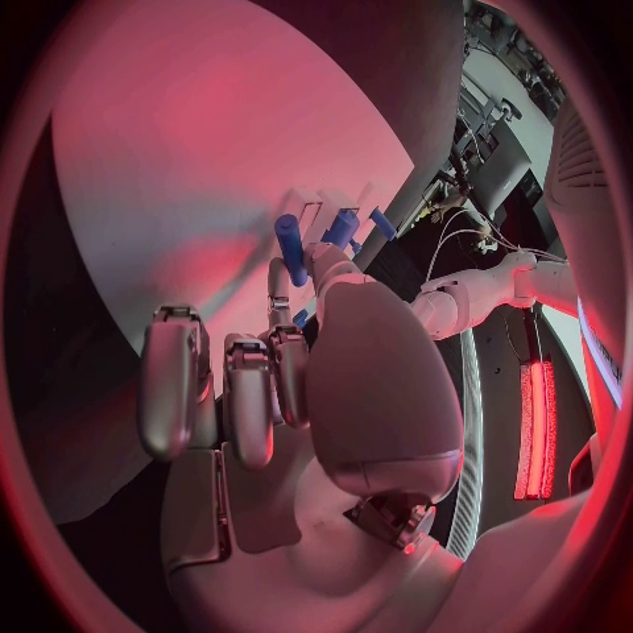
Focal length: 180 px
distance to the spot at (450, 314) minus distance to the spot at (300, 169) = 21 cm.
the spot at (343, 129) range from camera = 9 cm.
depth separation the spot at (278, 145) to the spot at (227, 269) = 4 cm.
